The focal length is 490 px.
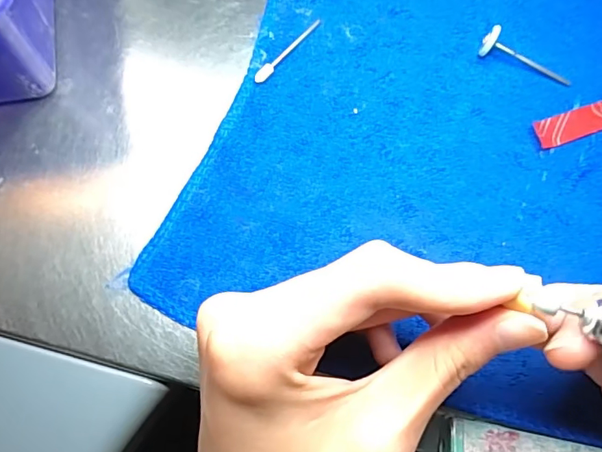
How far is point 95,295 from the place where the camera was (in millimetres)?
218

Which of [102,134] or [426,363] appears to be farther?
[102,134]

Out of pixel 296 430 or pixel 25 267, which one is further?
pixel 25 267

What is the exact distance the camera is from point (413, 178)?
230 millimetres

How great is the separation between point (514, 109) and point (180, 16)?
0.175 metres

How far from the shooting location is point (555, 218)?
8.79 inches

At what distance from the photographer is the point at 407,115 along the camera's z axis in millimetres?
239

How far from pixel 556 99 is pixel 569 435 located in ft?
0.508

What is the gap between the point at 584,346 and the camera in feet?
0.478

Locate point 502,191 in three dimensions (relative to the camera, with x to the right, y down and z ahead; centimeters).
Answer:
(9.4, -1.6, 22.8)

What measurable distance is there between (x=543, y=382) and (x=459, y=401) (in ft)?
0.122

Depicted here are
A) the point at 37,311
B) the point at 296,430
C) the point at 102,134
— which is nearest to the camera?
the point at 296,430

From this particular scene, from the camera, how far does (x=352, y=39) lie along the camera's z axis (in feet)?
0.823

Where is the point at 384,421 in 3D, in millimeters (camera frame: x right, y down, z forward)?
(25, 60, 147)

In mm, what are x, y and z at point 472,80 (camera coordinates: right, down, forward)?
(85, -72, 244)

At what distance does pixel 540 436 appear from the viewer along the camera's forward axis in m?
0.193

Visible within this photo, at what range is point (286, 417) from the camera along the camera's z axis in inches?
5.64

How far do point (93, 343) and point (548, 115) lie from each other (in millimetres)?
237

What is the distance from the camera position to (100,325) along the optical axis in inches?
8.45

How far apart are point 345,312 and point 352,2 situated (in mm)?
186

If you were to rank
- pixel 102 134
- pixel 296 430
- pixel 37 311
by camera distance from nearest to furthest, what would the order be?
pixel 296 430 < pixel 37 311 < pixel 102 134

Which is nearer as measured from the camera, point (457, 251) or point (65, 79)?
point (457, 251)

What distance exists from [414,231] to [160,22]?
0.167 metres
